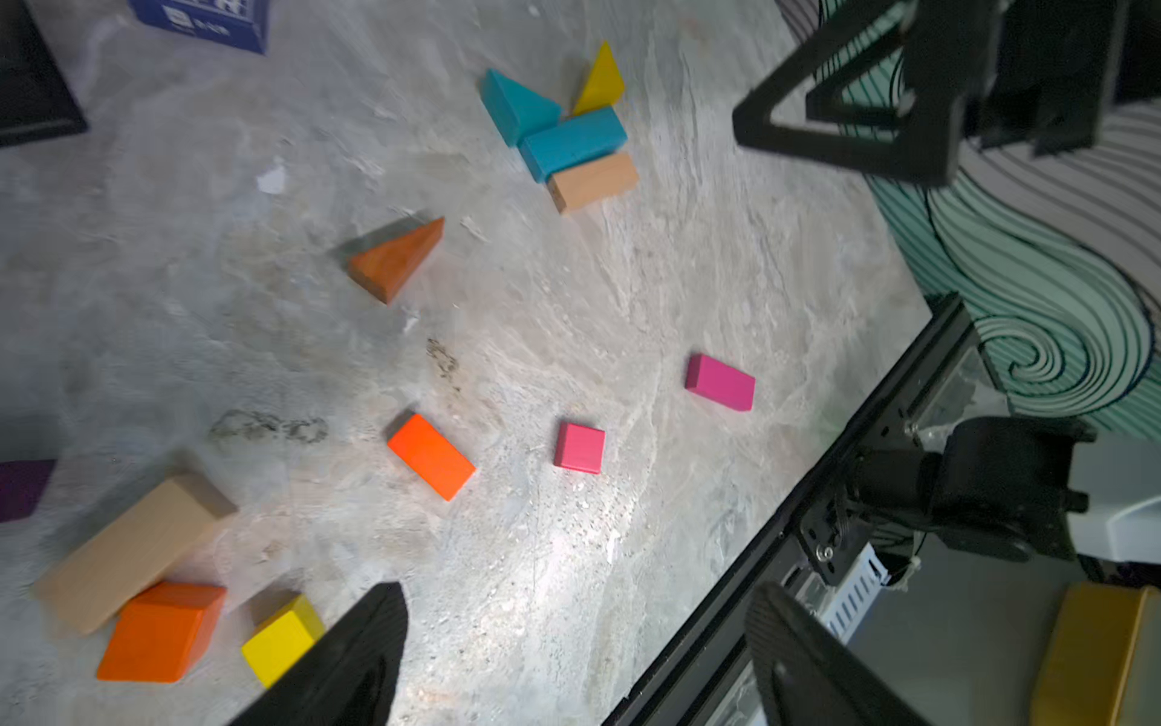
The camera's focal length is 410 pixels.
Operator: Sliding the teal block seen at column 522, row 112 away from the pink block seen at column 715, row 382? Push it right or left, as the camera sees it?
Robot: left
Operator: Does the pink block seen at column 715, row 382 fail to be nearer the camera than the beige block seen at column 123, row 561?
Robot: yes
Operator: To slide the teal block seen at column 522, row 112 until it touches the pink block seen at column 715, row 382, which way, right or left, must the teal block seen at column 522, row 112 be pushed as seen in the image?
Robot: right
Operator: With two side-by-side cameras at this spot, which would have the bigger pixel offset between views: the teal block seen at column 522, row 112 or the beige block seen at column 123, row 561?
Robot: the beige block
